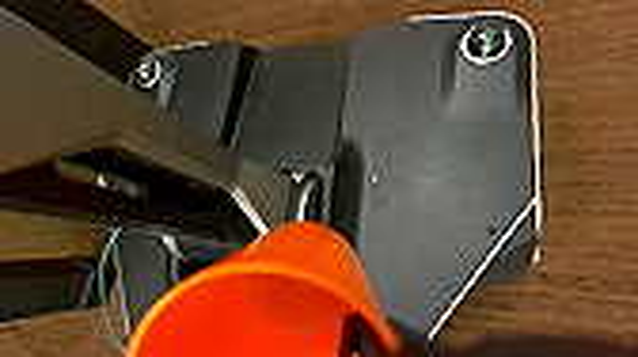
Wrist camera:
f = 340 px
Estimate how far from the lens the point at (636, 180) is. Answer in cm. 42.7
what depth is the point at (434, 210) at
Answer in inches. 15.7
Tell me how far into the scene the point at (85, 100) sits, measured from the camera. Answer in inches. 6.5
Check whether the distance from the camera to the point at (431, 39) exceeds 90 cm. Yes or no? No
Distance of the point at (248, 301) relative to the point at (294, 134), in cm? 39.4
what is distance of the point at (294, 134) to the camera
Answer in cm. 52.2
